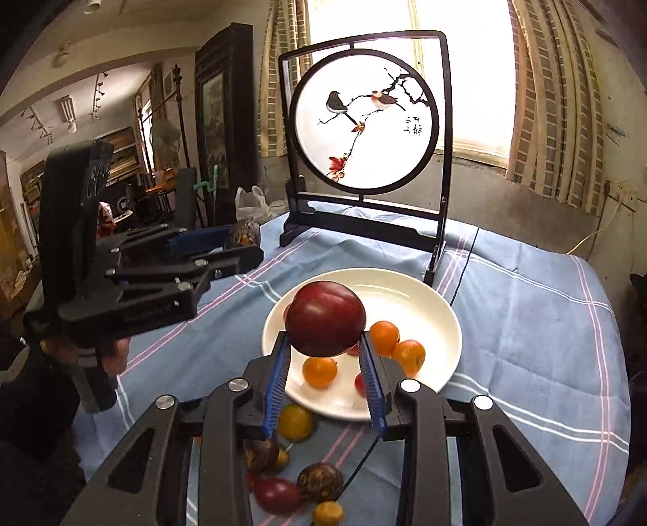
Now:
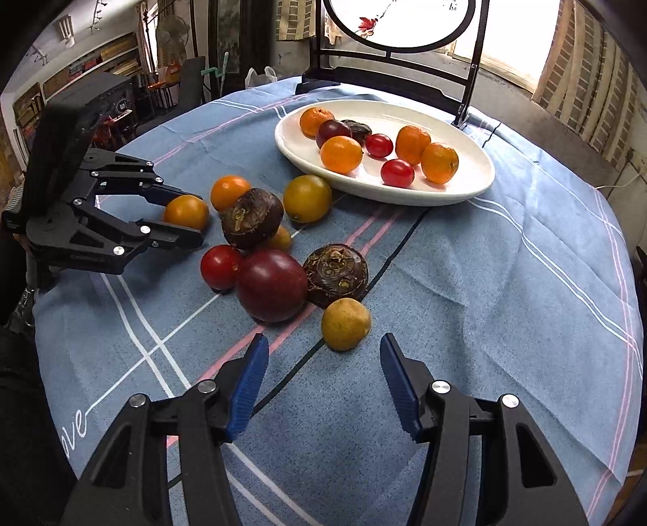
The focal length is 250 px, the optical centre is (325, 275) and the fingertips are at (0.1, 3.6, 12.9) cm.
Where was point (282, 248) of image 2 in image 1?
[282, 467]
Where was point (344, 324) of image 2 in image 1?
[325, 520]
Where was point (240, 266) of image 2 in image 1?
[255, 487]
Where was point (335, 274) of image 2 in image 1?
[319, 488]
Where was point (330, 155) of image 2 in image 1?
[309, 374]
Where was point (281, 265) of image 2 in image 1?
[282, 489]
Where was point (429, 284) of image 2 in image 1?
[390, 478]
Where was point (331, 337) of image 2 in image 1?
[318, 524]
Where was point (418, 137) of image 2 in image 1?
[388, 337]
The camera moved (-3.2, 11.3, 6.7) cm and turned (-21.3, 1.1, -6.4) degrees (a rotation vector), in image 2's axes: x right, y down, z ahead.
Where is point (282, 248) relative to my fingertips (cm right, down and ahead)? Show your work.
Match in image 1: (282, 467)
Lens distortion: too large to triangulate
Depth ≈ 16.6 cm
Right of the camera = (x - centre x) × depth / focal length = (282 - 325) × 16.6 / 250 = -2.9 cm
Down from the camera = (y - centre y) × depth / focal length = (248 - 275) × 16.6 / 250 = -1.8 cm
Offset = (right, down, depth) - fingertips = (-2.9, -1.8, 16.6) - (0.1, 3.6, 12.9) = (-3.0, -5.4, 3.7) cm
If I closed now, would that point be between the fingertips? no
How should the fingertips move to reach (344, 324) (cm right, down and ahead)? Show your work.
Match in image 1: (325, 520)
Lens distortion: too large to triangulate
Depth ≈ 12.6 cm
Right of the camera = (x - centre x) × depth / focal length = (344 - 325) × 12.6 / 250 = 1.0 cm
Down from the camera = (y - centre y) × depth / focal length = (324 - 275) × 12.6 / 250 = 2.5 cm
Offset = (right, down, depth) - fingertips = (1.0, 2.5, 12.6) - (0.1, 3.6, 12.9) = (0.9, -1.1, -0.3) cm
If I closed now, would that point be between the fingertips? maybe
